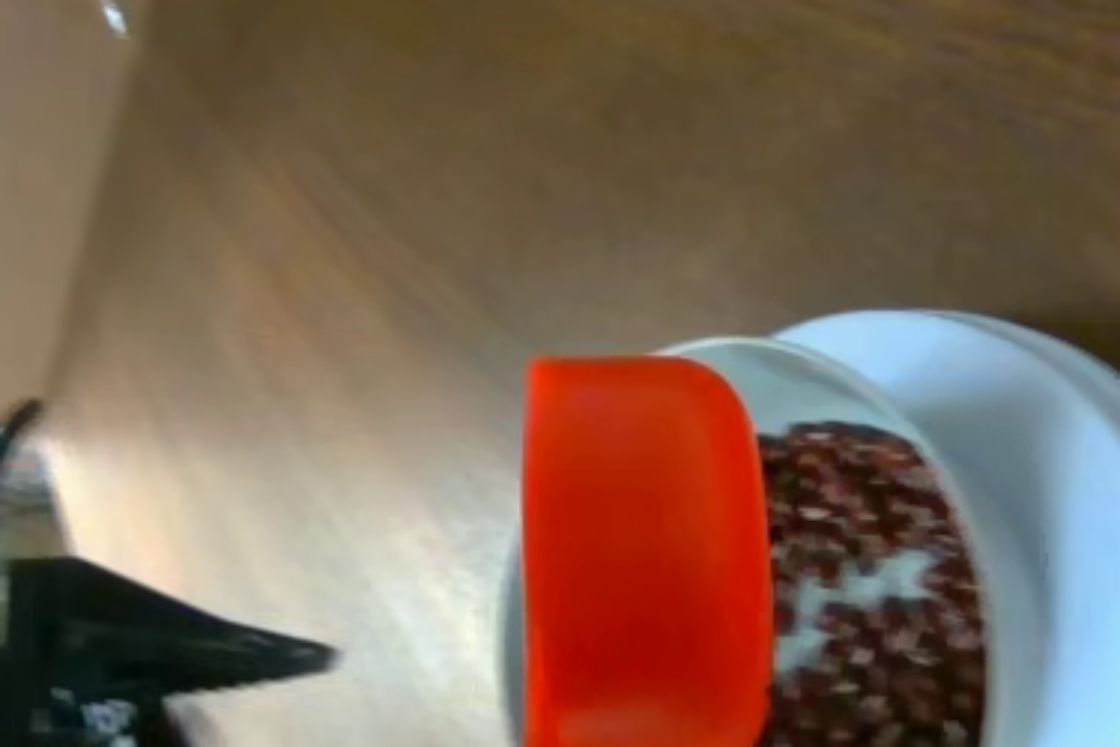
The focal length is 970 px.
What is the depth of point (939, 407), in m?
0.200
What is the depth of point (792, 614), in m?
0.217
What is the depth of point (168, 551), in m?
0.645
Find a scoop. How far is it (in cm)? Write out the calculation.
Pixel: (643, 512)
Edges: (527, 624), (772, 624)
Span in the image = 772 - 527 = 245 px
Physical span ≈ 2.6 cm
Depth = focal length * physical span / span in the image = 970 * 2.6 / 245 = 10.3 cm
